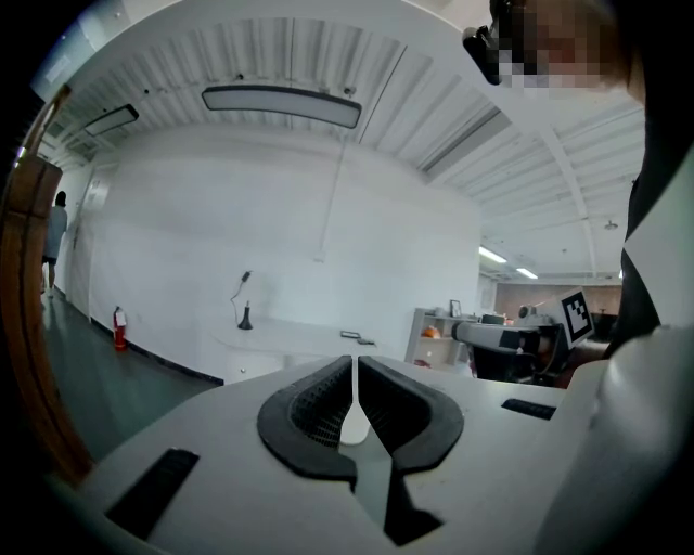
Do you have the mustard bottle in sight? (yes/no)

no

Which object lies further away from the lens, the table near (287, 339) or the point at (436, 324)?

the point at (436, 324)

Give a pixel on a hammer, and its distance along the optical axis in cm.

I can't answer that: there isn't a hammer in the photo.

